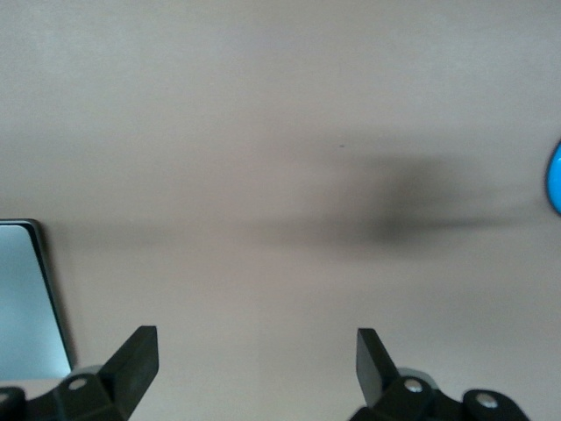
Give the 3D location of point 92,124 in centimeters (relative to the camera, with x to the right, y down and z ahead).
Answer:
(-18.9, -8.7, 33.5)

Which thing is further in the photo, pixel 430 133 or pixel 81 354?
pixel 81 354

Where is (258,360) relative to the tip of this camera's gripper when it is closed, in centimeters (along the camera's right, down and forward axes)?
(-2.2, 13.8, 28.4)

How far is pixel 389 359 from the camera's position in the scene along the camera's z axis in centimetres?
12.1

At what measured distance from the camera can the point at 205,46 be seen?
0.32 metres

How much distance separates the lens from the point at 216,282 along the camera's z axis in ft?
1.33

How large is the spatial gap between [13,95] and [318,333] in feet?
1.39

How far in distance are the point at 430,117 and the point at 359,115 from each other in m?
0.08

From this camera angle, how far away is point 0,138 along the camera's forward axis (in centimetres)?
33.3

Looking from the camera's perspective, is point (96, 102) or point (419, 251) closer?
point (96, 102)

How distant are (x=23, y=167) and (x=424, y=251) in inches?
17.83

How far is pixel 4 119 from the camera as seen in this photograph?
328mm

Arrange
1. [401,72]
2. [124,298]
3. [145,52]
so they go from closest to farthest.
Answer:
1. [145,52]
2. [401,72]
3. [124,298]

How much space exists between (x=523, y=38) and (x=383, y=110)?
0.502 feet

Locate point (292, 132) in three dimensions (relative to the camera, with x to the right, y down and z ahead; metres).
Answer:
(0.010, -0.082, 0.352)

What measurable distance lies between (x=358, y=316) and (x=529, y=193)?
25.1 centimetres

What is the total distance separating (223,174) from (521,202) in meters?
0.35

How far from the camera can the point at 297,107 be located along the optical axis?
0.34 m

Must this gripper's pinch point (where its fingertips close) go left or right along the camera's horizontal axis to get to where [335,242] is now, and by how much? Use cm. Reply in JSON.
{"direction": "right", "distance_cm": 7.2}

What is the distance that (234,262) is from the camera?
0.40 meters

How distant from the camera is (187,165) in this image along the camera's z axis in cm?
35.6

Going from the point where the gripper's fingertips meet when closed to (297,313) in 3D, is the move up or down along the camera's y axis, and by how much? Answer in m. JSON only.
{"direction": "down", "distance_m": 0.068}

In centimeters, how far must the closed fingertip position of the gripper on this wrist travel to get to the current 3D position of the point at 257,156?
22.7

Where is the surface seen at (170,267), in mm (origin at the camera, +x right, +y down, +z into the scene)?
(-130, 65, 394)

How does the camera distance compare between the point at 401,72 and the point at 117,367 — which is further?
the point at 401,72

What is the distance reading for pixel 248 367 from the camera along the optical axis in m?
0.45

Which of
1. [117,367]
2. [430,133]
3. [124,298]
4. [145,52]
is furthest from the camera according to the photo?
[124,298]
